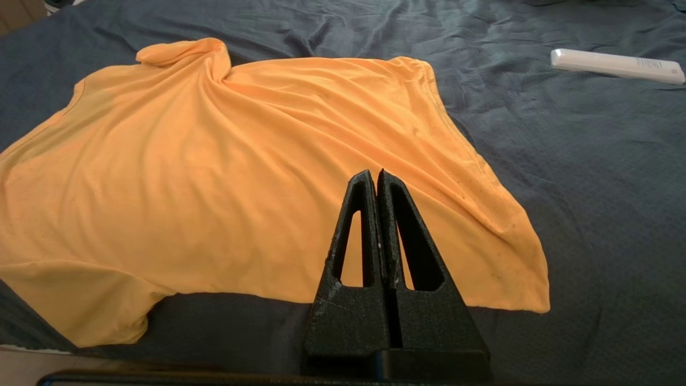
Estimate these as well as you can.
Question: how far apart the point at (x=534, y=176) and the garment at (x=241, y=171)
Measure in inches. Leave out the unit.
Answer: 12.1

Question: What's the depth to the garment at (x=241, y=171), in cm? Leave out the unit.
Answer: 36.7

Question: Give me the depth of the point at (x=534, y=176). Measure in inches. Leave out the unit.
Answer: 14.2

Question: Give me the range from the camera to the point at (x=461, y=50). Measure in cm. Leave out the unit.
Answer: 57.4

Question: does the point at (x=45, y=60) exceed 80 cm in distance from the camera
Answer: Nope.

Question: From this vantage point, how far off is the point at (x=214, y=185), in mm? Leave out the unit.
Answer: 356

